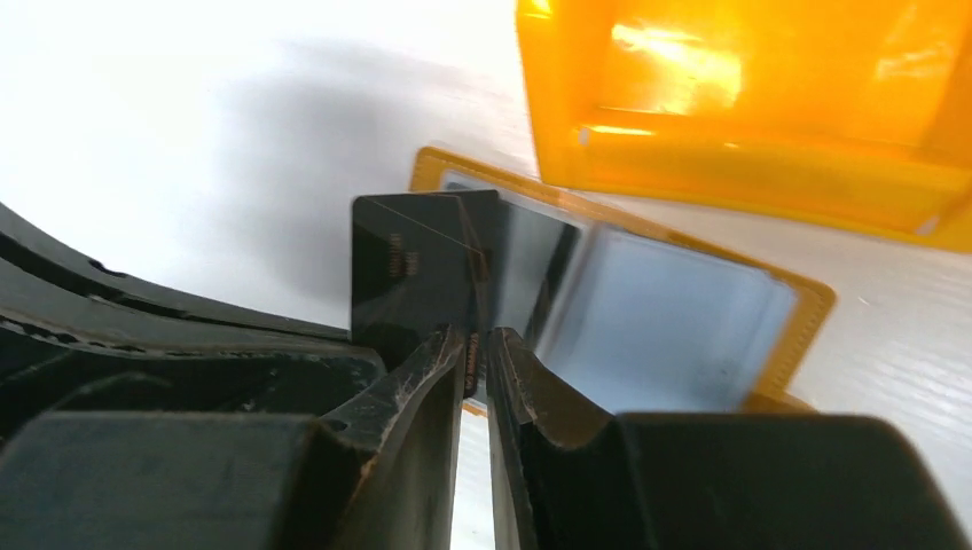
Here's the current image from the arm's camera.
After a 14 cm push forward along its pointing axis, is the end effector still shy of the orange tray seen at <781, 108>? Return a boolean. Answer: False
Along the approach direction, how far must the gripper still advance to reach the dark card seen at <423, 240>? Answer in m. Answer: The forward offset of the dark card seen at <423, 240> from the gripper's fingertips along the gripper's axis is 0.026 m.
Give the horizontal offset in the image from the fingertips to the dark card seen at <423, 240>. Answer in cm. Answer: Measured left/right from the fingertips, the dark card seen at <423, 240> sits 1.6 cm left.
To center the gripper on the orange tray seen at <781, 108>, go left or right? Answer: With the gripper as reference, the orange tray seen at <781, 108> sits to the right.
